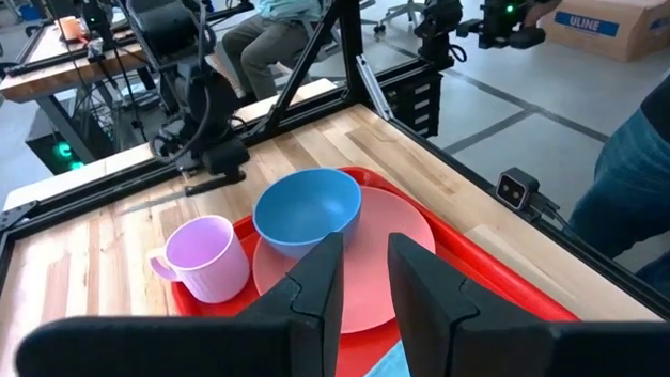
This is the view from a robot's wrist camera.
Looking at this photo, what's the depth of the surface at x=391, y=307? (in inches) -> Estimated at 16.0in.
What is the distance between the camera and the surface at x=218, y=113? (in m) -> It's roughly 0.462m from the lens.
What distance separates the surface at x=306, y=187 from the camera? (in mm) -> 535mm.
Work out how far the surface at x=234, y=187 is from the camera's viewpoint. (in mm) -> Somewhere near 660mm.
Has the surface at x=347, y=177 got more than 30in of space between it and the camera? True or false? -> false
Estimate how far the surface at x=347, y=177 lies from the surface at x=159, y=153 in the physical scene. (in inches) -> Just about 10.9in.
